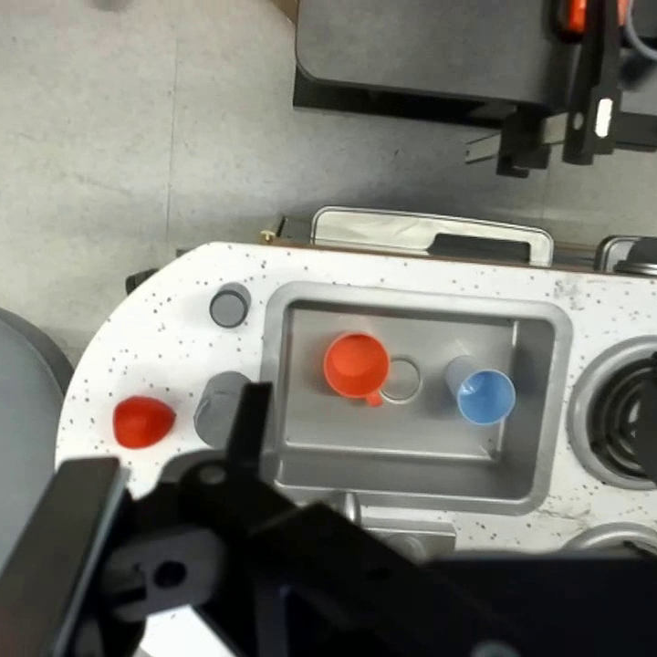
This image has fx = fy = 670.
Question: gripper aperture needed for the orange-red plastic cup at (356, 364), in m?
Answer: 0.058 m or so.

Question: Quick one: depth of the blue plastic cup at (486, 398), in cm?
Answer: 55.3 cm, roughly.

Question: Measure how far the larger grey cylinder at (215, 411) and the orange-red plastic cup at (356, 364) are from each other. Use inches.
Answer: Straight line: 5.3 in.

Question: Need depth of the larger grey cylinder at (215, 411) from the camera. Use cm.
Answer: 49.0 cm, roughly.

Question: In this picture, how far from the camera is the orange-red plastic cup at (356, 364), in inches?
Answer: Close to 22.5 in.

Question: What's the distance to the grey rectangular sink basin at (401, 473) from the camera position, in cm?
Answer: The camera is 59.4 cm from the grey rectangular sink basin at (401, 473).

